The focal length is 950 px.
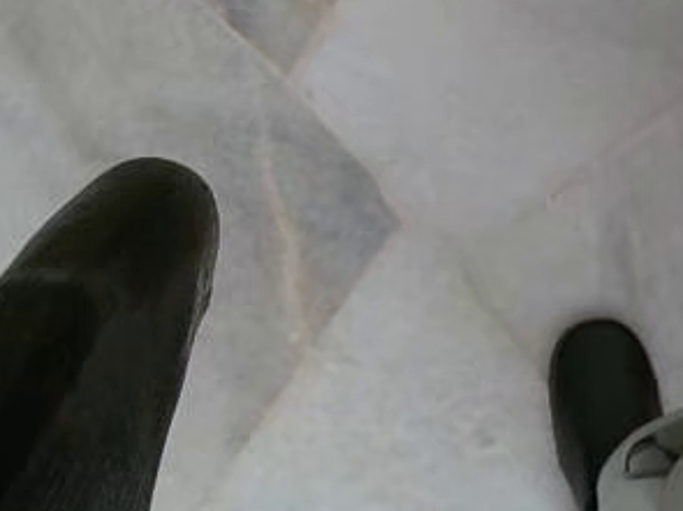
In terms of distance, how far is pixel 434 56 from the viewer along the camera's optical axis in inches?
25.44

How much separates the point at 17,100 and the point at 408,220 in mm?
301

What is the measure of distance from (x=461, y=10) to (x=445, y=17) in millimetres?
12

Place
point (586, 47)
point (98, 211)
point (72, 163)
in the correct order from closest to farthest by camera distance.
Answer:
1. point (98, 211)
2. point (586, 47)
3. point (72, 163)

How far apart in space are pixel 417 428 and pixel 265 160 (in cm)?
21.3

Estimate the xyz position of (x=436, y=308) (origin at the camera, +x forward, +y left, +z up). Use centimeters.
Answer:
(64.3, -6.5, -3.6)

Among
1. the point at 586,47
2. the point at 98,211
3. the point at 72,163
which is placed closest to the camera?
the point at 98,211

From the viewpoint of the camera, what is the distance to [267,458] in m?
0.664

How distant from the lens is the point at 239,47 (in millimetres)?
674

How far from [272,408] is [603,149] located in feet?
0.943

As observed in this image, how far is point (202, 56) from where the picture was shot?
2.229 feet

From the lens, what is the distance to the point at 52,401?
0.221 feet

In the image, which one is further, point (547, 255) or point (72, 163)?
point (72, 163)

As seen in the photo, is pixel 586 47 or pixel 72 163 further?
pixel 72 163

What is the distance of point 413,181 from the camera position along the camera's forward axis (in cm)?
64.7

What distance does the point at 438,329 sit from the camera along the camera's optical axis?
25.29 inches

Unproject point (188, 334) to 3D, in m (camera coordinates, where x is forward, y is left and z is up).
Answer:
(0.099, 0.015, -0.008)

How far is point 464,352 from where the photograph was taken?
639 millimetres

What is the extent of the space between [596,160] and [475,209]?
88 millimetres

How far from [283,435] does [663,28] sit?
14.99 inches

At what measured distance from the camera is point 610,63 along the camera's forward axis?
2.040 ft

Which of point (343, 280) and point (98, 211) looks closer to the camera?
point (98, 211)

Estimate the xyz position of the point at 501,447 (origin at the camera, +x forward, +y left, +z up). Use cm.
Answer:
(63.3, -10.8, -12.8)
